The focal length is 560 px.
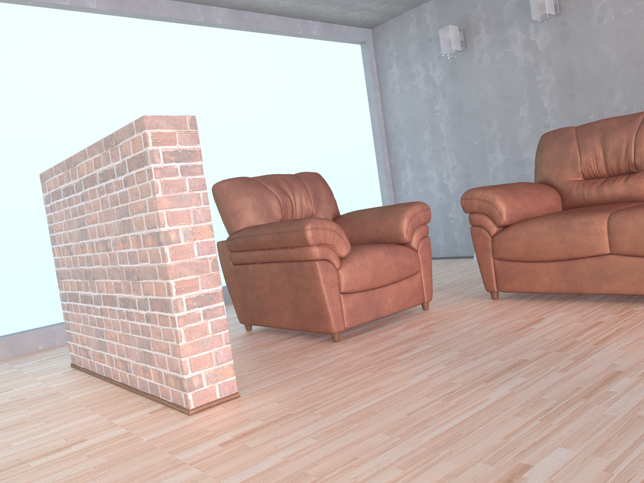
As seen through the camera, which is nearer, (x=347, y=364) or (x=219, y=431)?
(x=219, y=431)

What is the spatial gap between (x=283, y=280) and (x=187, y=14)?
2.76 metres

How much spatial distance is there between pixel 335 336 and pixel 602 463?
1.58 metres

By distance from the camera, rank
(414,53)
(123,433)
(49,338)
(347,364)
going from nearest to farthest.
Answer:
(123,433) → (347,364) → (49,338) → (414,53)

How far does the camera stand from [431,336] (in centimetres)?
259

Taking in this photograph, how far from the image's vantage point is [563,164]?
3481 mm

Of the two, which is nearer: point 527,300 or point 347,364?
point 347,364

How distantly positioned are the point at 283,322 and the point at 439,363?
1054mm

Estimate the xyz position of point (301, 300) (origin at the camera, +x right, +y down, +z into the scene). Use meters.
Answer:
(-0.10, 0.30, 2.80)

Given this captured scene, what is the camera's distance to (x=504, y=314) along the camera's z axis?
281 cm

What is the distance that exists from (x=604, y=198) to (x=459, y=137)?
2194mm

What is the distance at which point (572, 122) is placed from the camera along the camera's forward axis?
14.5 feet

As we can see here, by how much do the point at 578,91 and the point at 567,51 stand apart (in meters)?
0.33

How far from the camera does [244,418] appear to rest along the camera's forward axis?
1.86 m

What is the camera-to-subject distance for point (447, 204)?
5.46 m

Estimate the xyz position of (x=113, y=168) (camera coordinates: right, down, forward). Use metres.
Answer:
(-0.82, -0.29, 2.18)

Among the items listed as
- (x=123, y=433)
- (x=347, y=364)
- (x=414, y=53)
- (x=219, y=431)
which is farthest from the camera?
(x=414, y=53)

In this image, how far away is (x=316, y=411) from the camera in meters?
1.82

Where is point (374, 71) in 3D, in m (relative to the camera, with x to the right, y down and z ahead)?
(0.55, -1.79, 5.88)

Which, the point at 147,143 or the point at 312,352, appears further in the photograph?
the point at 312,352

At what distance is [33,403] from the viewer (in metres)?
2.41

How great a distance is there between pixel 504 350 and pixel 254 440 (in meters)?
1.08

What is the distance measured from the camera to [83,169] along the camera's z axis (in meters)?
2.45
